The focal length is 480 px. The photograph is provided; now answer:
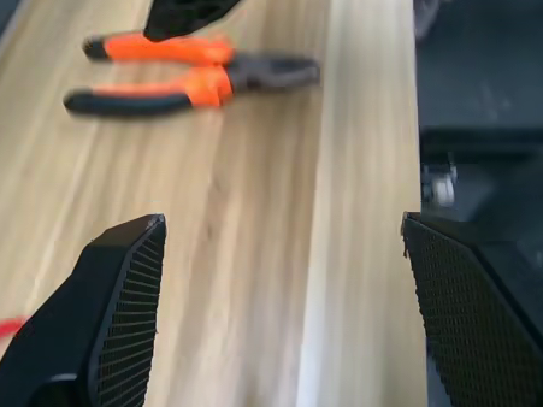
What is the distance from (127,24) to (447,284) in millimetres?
304

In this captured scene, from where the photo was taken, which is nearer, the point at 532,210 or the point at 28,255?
the point at 28,255

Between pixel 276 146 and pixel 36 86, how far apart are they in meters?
0.169

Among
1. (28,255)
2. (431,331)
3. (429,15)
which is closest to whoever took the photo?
(431,331)

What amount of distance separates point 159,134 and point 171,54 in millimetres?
57

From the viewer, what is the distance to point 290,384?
20.9 cm

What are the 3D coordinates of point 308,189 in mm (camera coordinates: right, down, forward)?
(19, -7, 248)

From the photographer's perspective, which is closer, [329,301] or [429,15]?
[329,301]

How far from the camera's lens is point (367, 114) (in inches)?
10.50

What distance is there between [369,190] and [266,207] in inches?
2.08

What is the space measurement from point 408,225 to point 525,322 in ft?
0.146

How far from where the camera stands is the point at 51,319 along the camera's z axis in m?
0.066

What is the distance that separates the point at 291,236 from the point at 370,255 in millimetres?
39

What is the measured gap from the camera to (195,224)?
0.245 m

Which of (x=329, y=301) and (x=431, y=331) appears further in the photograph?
(x=329, y=301)

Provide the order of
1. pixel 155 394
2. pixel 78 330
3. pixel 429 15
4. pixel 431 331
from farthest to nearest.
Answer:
pixel 429 15 > pixel 155 394 > pixel 431 331 > pixel 78 330

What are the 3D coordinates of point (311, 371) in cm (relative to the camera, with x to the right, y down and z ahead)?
(1.7, 7.3, 21.0)

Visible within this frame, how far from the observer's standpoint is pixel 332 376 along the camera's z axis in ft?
0.685

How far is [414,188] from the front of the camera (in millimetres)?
245

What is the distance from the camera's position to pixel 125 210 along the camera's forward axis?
253 mm

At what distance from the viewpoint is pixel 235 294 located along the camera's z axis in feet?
0.745

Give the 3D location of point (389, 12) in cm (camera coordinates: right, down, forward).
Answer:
(7.6, -12.3, 30.3)

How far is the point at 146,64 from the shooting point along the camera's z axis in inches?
11.83
